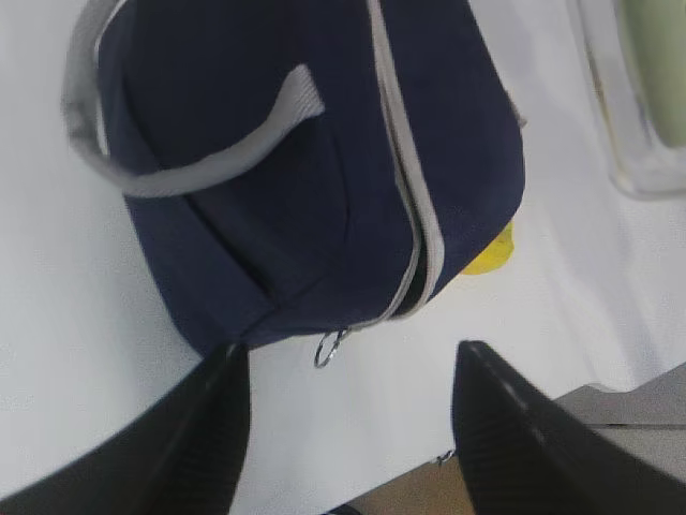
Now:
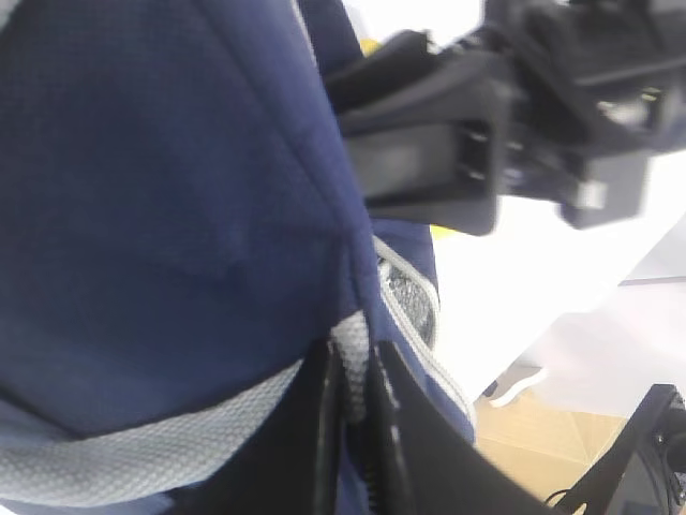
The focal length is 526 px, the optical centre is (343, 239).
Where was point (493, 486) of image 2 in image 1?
on the gripper
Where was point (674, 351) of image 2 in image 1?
out of view
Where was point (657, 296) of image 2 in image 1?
out of view
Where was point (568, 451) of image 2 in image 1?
out of view
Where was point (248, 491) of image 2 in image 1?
on the gripper
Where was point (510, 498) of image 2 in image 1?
on the gripper
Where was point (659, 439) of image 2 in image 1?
out of view
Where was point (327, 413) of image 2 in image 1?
on the gripper
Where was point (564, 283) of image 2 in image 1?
[596, 358]
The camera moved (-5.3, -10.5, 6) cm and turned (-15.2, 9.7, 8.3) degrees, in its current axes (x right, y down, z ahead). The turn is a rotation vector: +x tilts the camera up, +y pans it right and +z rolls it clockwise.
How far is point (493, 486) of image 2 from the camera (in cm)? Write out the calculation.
Match in image 1: it moves with the camera, so can't triangulate
Estimated depth ≈ 6.6 cm
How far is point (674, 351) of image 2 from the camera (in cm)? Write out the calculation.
Match in image 1: out of view, so can't triangulate
Estimated depth ≈ 123.7 cm
